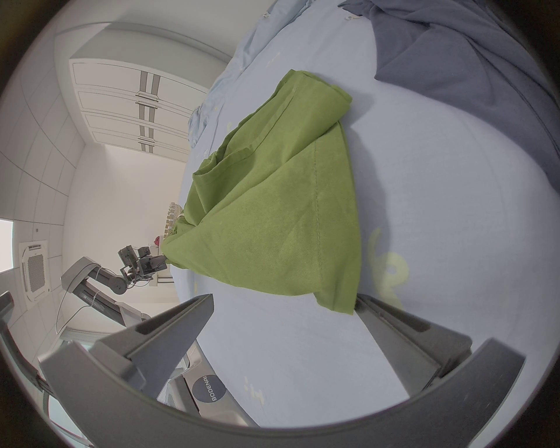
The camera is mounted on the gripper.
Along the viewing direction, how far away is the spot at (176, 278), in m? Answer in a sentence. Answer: The spot at (176, 278) lies at roughly 0.673 metres from the camera.
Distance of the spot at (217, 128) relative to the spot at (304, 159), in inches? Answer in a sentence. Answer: The real-world distance between the spot at (304, 159) and the spot at (217, 128) is approximately 20.0 inches.
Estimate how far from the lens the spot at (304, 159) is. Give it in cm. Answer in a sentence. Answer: Relative to the camera, the spot at (304, 159) sits at a depth of 10.6 centimetres.
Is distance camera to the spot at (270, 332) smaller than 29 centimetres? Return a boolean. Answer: true
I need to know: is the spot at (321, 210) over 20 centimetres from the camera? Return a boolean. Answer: false
